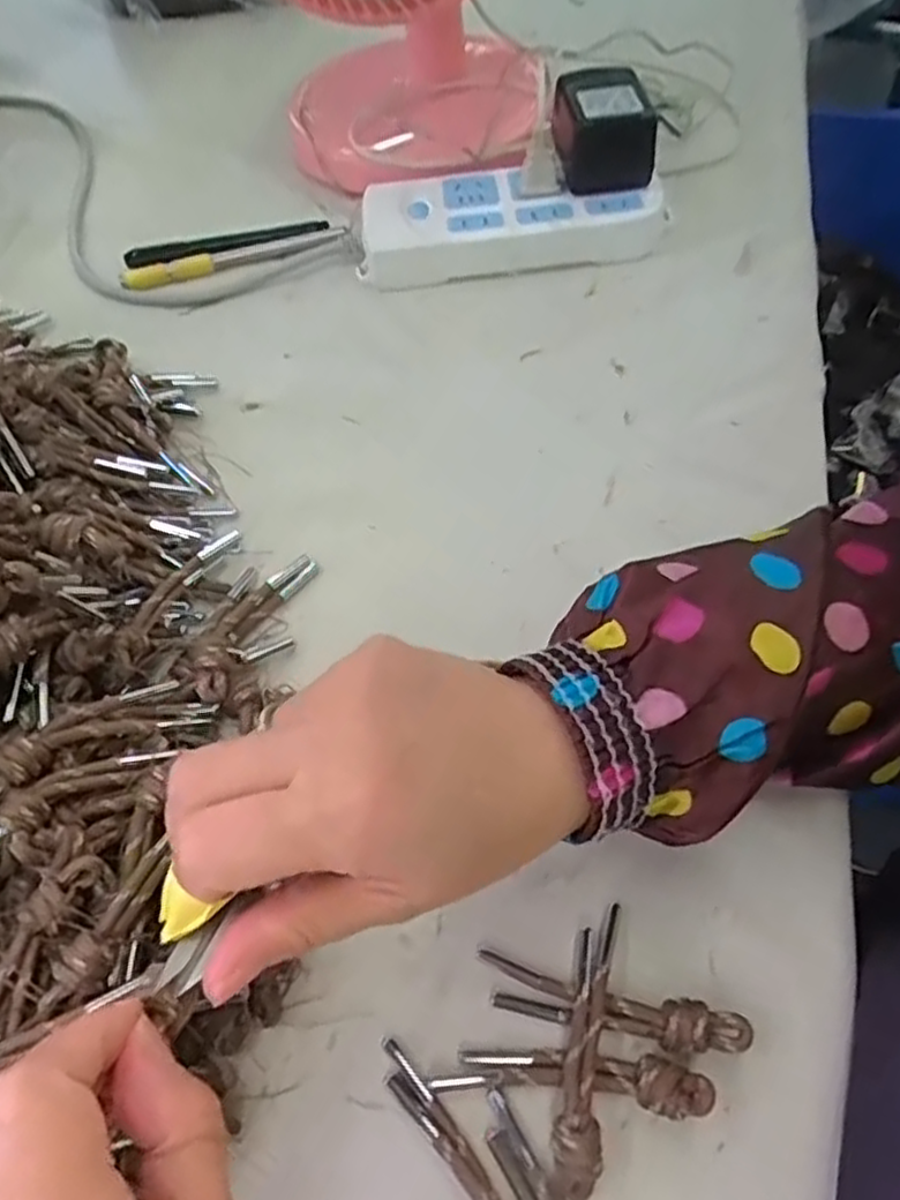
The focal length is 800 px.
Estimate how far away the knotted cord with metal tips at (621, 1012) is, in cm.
27.0
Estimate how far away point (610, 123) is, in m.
0.47
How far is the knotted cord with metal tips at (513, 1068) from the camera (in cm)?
25.9
